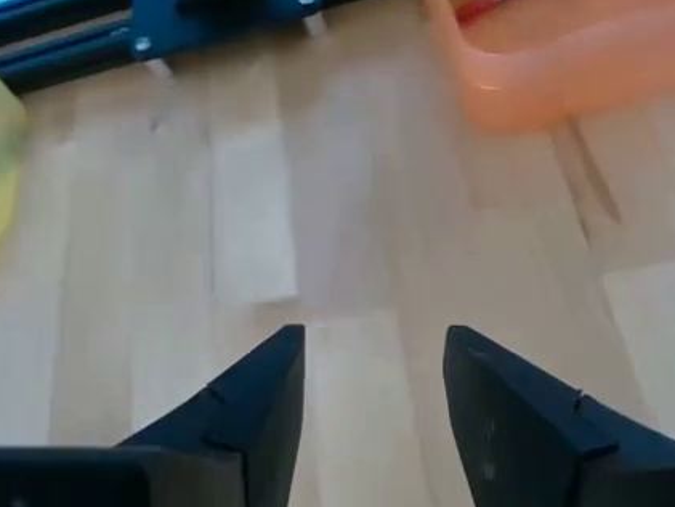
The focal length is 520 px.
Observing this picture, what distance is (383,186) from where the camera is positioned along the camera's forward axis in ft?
0.914

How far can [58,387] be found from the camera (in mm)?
273

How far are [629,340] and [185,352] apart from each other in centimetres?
20.9

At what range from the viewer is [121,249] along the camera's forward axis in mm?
298

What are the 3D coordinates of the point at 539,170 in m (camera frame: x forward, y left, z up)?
(0.263, -0.102, 0.042)

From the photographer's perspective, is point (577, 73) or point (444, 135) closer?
point (577, 73)

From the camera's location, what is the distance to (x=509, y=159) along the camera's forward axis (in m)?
0.269

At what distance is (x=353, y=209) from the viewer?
27.7 cm

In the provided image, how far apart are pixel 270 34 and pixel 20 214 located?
0.646 feet

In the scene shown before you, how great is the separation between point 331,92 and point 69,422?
232mm

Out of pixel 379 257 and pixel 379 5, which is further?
pixel 379 5

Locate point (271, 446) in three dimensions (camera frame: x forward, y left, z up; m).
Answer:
(0.071, 0.009, -0.027)

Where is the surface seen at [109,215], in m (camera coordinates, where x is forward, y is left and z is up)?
(0.309, 0.137, 0.023)

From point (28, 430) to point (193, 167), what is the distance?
0.169 meters

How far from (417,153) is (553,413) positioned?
0.747 feet

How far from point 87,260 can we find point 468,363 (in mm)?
271

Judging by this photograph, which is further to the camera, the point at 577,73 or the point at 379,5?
the point at 379,5

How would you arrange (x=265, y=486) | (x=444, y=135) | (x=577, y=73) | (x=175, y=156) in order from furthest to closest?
1. (x=175, y=156)
2. (x=444, y=135)
3. (x=577, y=73)
4. (x=265, y=486)

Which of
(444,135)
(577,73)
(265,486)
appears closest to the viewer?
(265,486)

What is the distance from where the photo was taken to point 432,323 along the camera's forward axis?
0.245m

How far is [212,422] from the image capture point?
6.4cm

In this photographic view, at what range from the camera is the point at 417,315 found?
24.8cm

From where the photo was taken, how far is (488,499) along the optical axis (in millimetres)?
83
